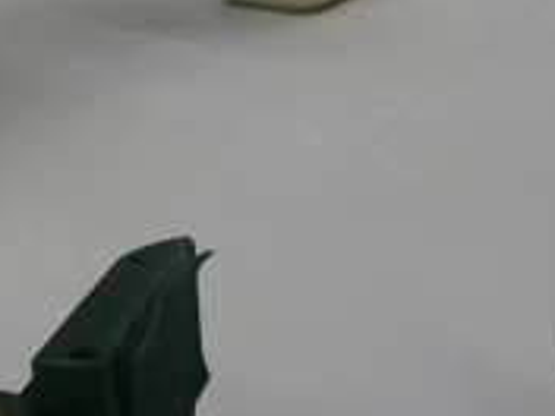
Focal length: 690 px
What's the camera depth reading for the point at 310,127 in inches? 10.8
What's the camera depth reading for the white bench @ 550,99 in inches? 10.4
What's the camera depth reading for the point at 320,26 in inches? 14.1
